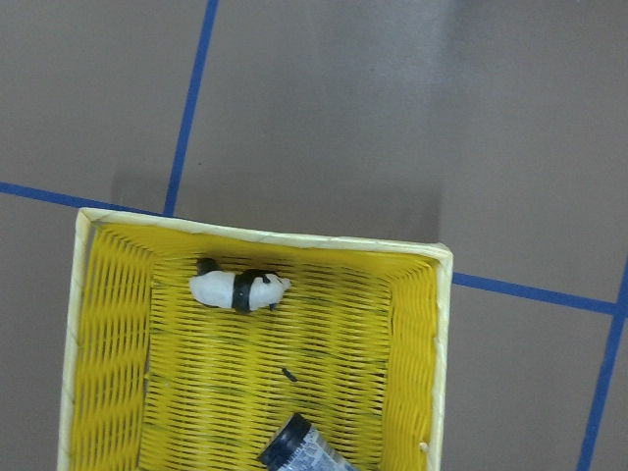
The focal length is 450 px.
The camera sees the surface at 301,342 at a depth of sixteen inches.
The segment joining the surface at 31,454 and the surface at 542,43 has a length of twenty-four inches.
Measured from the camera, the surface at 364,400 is fifteen inches away.
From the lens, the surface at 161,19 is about seventeen inches away.
